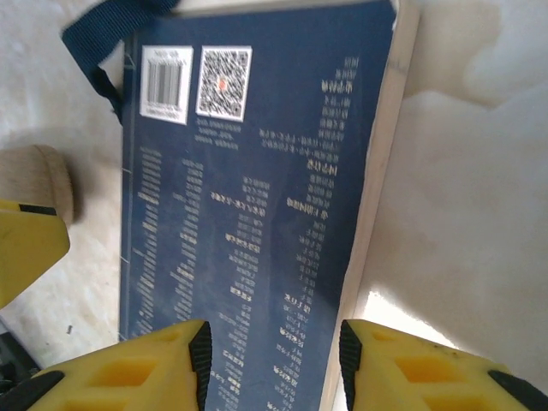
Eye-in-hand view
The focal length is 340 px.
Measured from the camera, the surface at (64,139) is 8.7 inches away.
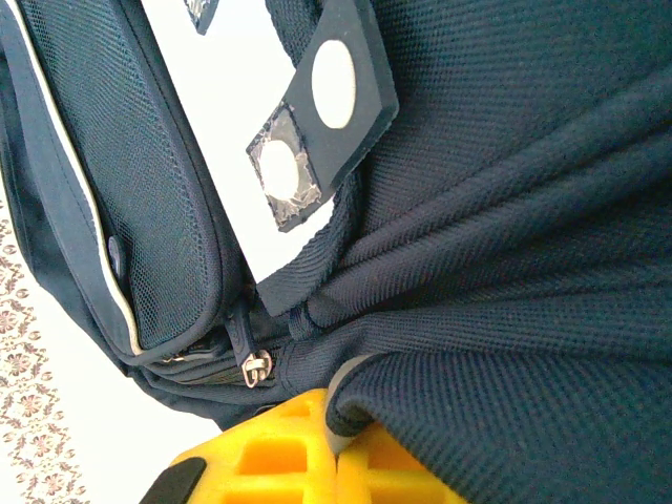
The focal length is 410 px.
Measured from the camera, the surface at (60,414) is 22.2 inches away.
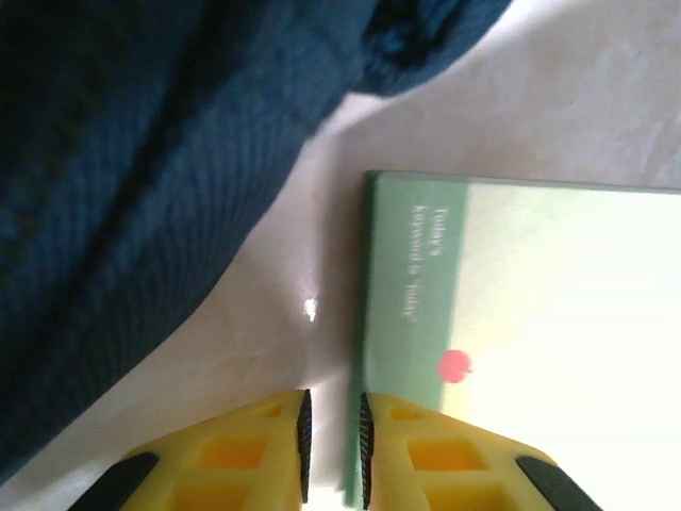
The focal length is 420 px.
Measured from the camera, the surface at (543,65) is 4.3 inches away.
